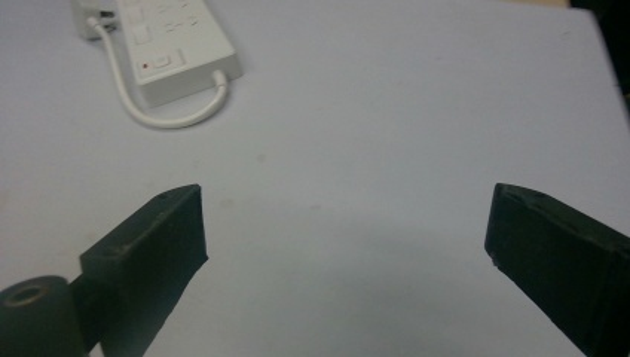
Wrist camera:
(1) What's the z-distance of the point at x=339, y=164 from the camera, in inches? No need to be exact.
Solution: Roughly 9 inches
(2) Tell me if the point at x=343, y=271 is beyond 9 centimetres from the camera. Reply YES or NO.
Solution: YES
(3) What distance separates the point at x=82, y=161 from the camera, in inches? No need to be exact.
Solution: Roughly 10 inches
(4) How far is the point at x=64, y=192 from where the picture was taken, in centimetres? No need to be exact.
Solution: Roughly 23 centimetres
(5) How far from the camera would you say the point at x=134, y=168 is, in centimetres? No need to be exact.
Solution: Roughly 25 centimetres
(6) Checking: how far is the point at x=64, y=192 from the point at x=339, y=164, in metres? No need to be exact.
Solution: Roughly 0.20 metres
